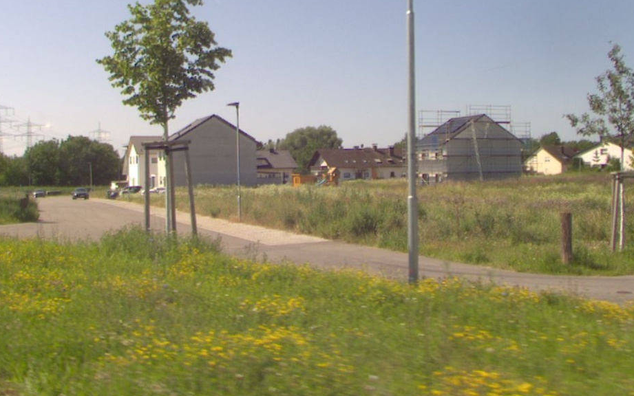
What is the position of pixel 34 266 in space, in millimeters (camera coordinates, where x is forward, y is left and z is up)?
(8311, 3565, -834)

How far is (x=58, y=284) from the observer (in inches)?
258

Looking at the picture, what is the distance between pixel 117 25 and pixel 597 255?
1030 cm

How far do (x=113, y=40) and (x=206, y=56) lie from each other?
1542 millimetres

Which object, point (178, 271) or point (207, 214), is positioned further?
point (207, 214)

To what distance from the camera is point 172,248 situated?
31.2 feet

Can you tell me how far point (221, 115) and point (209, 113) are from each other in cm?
139

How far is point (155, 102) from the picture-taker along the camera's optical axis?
991 cm

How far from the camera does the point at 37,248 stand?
960cm

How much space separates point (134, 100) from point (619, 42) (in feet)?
35.6

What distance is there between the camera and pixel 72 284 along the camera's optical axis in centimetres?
683

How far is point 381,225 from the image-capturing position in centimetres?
1953

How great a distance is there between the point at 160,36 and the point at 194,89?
0.96 meters

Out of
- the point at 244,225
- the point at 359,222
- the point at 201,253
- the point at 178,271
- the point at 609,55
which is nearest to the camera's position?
the point at 178,271

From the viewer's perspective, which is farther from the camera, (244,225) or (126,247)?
(244,225)

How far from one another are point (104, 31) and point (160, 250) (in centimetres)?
334

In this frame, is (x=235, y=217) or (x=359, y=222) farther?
(x=235, y=217)

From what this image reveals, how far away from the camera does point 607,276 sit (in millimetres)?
12580

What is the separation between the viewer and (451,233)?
753 inches

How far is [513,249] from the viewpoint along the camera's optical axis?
564 inches

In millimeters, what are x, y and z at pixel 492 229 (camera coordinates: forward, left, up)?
(19031, -4758, -826)

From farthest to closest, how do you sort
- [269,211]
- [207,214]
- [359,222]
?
[207,214]
[269,211]
[359,222]

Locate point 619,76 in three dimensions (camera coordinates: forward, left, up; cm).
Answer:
(1475, -636, 249)
